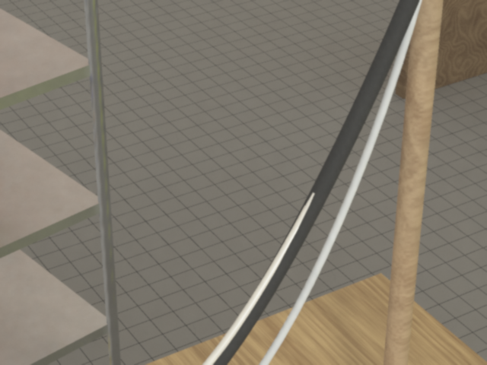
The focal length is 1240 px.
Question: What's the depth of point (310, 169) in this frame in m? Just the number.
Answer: 2.94

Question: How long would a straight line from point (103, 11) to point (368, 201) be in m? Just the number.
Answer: 1.24

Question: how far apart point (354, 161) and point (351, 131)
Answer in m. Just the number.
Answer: 2.23

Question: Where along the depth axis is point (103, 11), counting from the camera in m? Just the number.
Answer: 3.68

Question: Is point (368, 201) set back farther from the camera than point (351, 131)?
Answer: yes

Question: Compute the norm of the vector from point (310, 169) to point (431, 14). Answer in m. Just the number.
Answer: 2.19

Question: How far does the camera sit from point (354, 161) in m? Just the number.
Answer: 2.97

